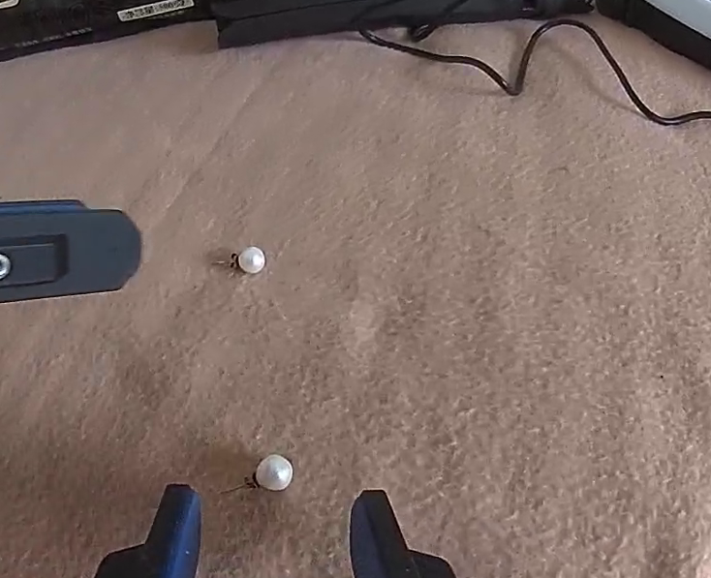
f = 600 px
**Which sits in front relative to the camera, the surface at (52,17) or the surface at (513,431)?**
The surface at (513,431)

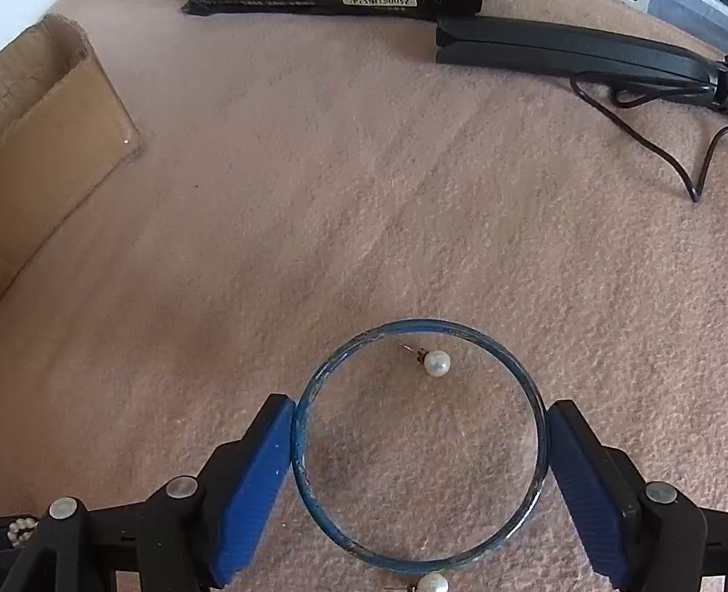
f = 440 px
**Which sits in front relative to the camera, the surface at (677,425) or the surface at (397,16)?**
The surface at (677,425)

